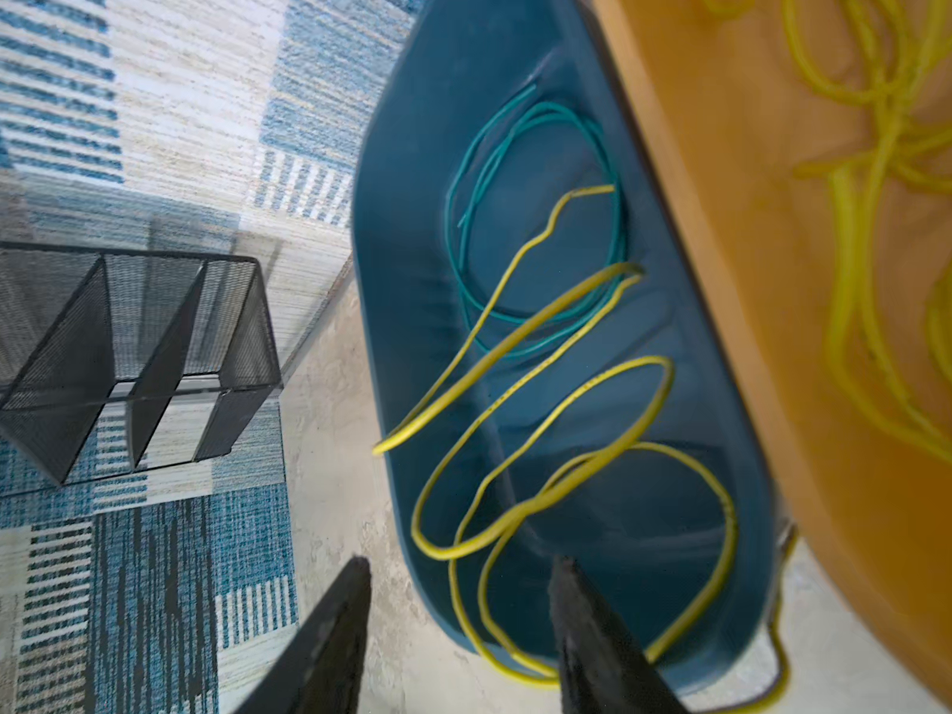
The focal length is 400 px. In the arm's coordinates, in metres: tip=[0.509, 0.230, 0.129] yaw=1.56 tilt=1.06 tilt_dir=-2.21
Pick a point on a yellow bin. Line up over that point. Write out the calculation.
Yellow bin: at (928, 551)
Going straight down, the gripper lands at: (679, 505)
Gap right in the image ≈ 0.068 m
Gap up in the image ≈ 0.016 m (measured parallel to the ground, though from here the point appears below the landing spot)
Image right, in the arm's axes = (cos(yaw), sin(yaw)) = (cos(1.56), sin(1.56)) = (0.011, 1.000)
Image up, in the arm's axes = (-sin(yaw), cos(yaw)) = (-1.000, 0.011)
Move = gap right × image right + gap up × image up = 0.068 × (0.011, 1.000) + 0.016 × (-1.000, 0.011) = (-0.015, 0.068) m
Target = tip + move = (0.509, 0.230) + (-0.015, 0.068) = (0.494, 0.298) m
Length of the move = √((-0.015)² + 0.068²) = 0.070 m
Lined up before moving (within 0.02 m)? 0.070 ≥ 0.02, so no
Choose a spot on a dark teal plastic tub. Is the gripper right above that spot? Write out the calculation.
Dark teal plastic tub: at (637, 524)
Going straight down, the gripper lands at: (679, 505)
Gap right in the image ≈ -0.018 m
Gap up in the image ≈ -0.011 m
Image right, in the arm's axes = (cos(yaw), sin(yaw)) = (cos(1.56), sin(1.56)) = (0.011, 1.000)
Image up, in the arm's axes = (-sin(yaw), cos(yaw)) = (-1.000, 0.011)
Move = gap right × image right + gap up × image up = -0.018 × (0.011, 1.000) + (-0.011) × (-1.000, 0.011) = (0.011, -0.018) m
Target = tip + move = (0.509, 0.230) + (0.011, -0.018) = (0.520, 0.212) m
Length of the move = √(0.011² + (-0.018)²) = 0.021 m
Lined up (within 0.02 m)? 0.021 ≥ 0.02, so no
